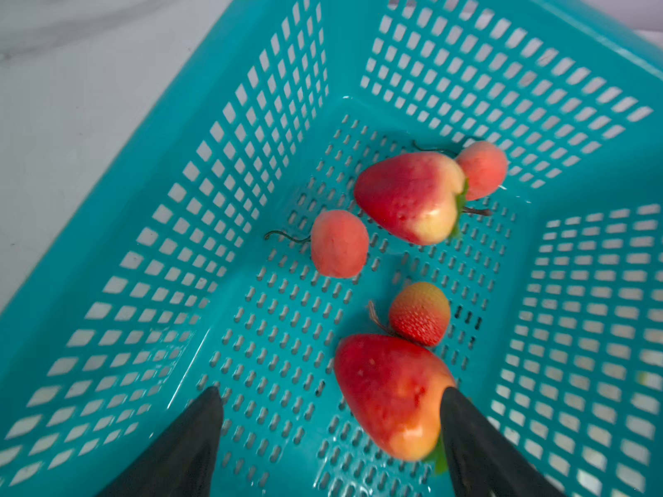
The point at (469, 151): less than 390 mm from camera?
Yes.

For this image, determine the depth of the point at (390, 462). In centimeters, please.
About 19.5 cm.

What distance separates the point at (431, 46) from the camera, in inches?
About 7.1 in.

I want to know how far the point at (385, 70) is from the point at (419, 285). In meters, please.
About 0.148 m.

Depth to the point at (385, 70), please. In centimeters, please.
About 20.5 cm.

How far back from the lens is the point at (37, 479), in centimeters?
About 11.7 cm.

